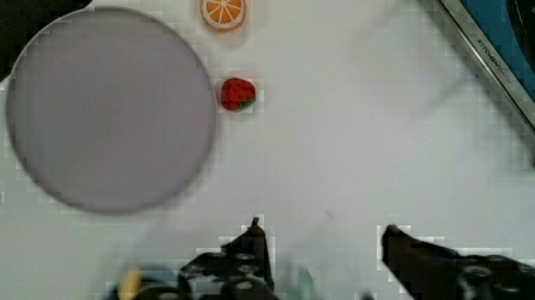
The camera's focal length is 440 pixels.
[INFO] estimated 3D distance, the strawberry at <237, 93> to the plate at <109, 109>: 15.5 centimetres
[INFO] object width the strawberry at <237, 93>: 4.3 centimetres
